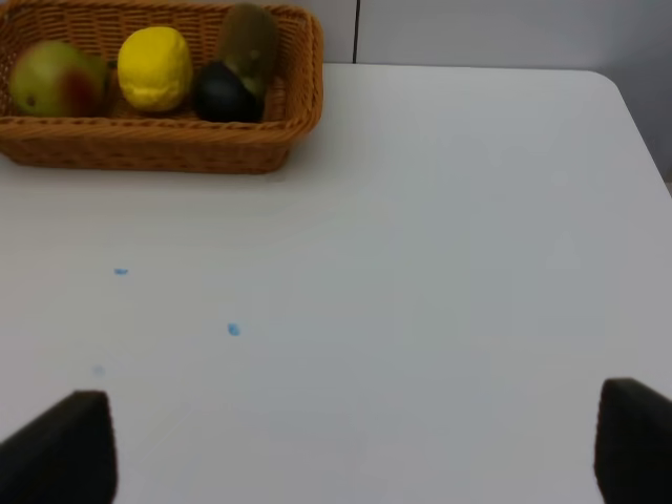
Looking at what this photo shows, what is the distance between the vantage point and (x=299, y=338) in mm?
437

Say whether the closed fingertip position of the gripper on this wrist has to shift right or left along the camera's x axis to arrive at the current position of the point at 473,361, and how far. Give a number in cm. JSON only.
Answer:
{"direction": "right", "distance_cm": 8.8}

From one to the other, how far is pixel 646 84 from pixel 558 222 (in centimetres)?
27.1

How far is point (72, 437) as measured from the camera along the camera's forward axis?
102mm

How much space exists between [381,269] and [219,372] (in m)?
0.144

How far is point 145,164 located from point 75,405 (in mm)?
451

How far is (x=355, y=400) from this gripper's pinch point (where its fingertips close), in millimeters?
295

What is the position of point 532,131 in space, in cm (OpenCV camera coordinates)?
(18.5, -11.6, 59.9)

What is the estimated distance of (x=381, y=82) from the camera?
0.644 m

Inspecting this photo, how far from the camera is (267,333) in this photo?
0.439 m

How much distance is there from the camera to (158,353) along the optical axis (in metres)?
0.425

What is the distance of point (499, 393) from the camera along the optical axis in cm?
41.5

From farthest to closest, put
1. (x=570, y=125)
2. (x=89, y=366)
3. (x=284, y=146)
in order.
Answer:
(x=570, y=125) > (x=284, y=146) > (x=89, y=366)

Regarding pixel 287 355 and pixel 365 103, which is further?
pixel 365 103

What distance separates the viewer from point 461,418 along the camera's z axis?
40.2 cm

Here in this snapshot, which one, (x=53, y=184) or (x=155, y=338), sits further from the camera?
(x=53, y=184)

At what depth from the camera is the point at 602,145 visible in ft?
1.933

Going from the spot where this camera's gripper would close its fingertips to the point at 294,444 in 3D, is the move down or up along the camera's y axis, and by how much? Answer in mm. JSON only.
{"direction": "down", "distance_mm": 85}

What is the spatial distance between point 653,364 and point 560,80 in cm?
33.9

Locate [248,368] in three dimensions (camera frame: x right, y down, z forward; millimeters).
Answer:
(-58, 75, 420)

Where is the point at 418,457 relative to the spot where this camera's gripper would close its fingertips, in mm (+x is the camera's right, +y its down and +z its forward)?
(45, 91, 264)

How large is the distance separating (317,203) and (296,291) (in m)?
0.094

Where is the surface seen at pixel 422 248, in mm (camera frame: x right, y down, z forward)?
(68, -5, 497)

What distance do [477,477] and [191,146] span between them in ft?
1.056

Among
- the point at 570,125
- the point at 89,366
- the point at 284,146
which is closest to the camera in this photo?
the point at 89,366

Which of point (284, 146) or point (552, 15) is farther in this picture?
point (552, 15)

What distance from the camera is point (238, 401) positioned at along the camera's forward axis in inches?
15.90
